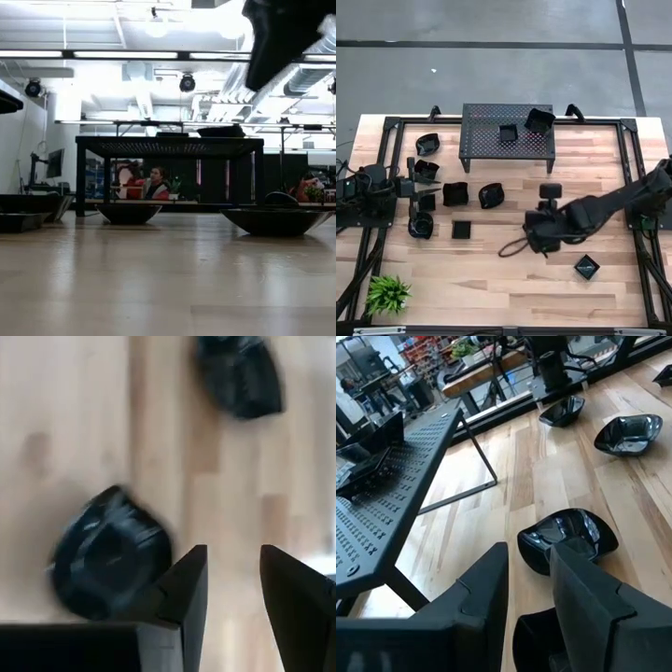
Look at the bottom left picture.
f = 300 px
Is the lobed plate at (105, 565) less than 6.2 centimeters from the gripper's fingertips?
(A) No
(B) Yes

A

